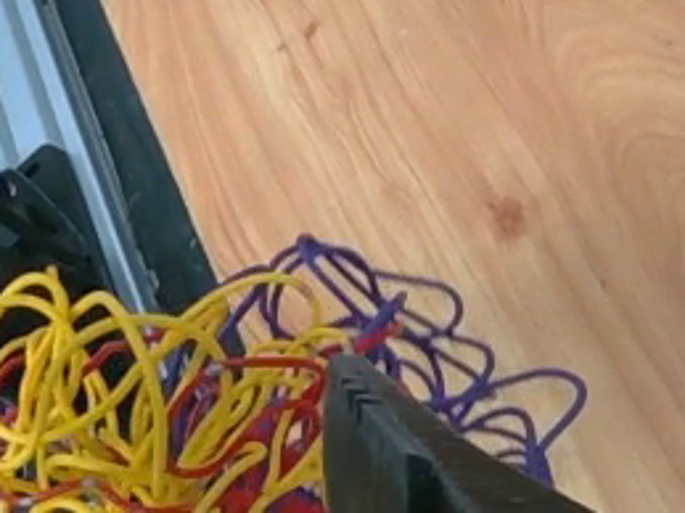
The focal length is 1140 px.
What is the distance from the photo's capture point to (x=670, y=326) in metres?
0.368

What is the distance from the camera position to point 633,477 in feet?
1.184

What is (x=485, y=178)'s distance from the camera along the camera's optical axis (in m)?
0.418

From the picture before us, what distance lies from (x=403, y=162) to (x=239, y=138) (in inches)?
3.33

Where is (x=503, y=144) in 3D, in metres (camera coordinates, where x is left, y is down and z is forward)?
(-0.055, -0.040, 0.418)

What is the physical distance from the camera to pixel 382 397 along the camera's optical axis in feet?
0.417

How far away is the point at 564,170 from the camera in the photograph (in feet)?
1.317

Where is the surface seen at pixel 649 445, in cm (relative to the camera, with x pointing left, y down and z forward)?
(-8.9, 5.6, 36.1)

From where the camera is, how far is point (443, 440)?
0.113 metres

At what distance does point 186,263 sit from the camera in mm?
501

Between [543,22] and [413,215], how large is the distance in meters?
0.083

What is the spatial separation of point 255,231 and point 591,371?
0.153 metres

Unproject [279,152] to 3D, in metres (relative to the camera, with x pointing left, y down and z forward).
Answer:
(0.028, -0.044, 0.476)

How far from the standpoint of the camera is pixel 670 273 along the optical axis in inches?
14.67

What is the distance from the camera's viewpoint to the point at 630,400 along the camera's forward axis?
36.8 centimetres

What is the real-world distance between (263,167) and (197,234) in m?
0.049

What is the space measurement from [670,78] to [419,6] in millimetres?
108
